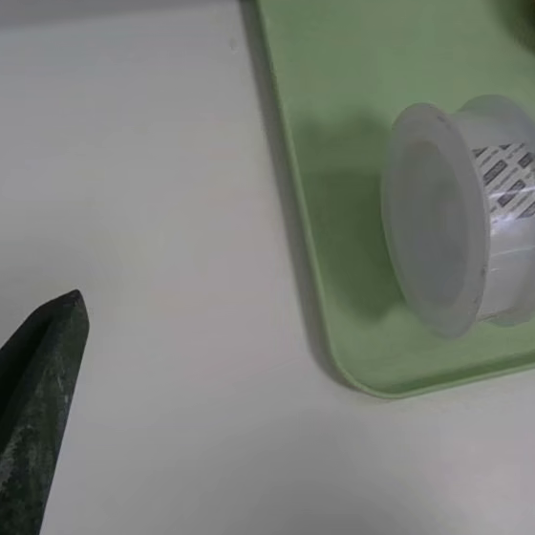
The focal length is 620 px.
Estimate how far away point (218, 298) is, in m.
0.317
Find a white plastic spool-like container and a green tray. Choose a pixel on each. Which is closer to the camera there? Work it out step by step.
White plastic spool-like container: at (471, 184), depth ≈ 23.6 cm
Green tray: at (377, 49), depth ≈ 34.0 cm
Compare the depths: 23.6 < 34.0
Answer: white plastic spool-like container
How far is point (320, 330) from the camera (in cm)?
32.5
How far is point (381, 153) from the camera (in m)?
0.336
